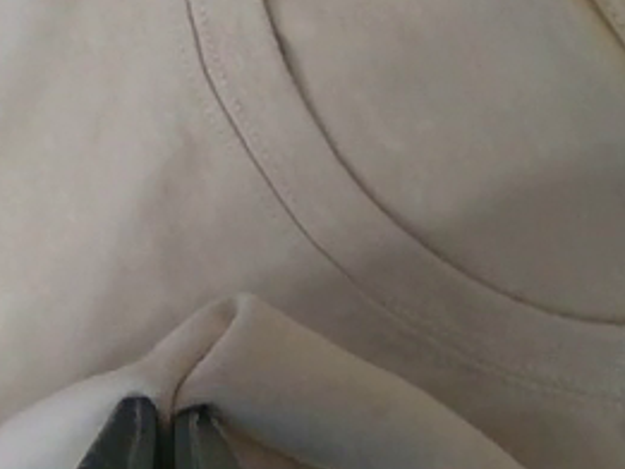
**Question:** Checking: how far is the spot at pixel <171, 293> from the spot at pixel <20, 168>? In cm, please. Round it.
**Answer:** Approx. 5 cm

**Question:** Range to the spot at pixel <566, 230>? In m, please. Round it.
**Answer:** Approx. 0.20 m

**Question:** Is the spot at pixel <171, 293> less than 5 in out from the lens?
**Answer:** No

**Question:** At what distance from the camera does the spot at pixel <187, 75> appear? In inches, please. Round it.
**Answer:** Approx. 9 in

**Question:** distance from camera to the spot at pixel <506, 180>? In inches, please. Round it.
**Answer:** Approx. 8 in

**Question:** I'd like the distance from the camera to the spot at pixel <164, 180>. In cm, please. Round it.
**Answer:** Approx. 23 cm

